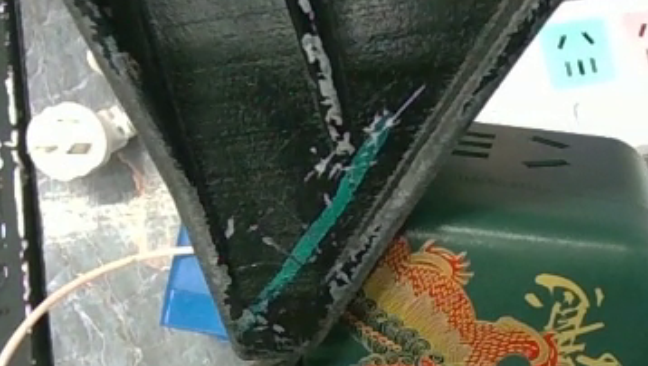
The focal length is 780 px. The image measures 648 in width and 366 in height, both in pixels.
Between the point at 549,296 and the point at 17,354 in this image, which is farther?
the point at 17,354

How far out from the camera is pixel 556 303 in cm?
10.9

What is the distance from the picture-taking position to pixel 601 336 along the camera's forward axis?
0.108m

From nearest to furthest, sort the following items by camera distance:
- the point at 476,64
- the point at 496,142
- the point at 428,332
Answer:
the point at 476,64 < the point at 428,332 < the point at 496,142

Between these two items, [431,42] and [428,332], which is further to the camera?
[428,332]

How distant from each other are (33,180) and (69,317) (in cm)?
7.2

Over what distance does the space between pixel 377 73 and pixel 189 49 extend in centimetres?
2.2

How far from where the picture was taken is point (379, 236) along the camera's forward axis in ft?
0.348

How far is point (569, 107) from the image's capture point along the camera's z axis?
14.46 inches

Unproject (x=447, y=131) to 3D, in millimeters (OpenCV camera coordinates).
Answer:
(16, -6, 97)

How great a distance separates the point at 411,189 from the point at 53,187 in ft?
1.132

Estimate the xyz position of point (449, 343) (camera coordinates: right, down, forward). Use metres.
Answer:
(0.019, 0.024, 0.116)

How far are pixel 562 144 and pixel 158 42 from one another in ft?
0.253

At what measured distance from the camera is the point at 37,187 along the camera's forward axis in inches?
16.47

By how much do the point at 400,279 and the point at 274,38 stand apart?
0.040 meters

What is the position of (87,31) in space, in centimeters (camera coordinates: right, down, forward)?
(-2.5, -1.6, 9.4)

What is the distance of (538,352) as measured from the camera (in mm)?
112

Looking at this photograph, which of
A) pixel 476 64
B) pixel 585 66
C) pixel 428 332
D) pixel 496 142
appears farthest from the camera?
pixel 585 66

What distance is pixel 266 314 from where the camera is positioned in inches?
4.48

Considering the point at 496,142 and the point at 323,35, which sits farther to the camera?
the point at 496,142

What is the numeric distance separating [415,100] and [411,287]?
0.105 feet

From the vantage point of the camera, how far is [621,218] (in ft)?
0.364

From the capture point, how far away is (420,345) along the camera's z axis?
11.7cm
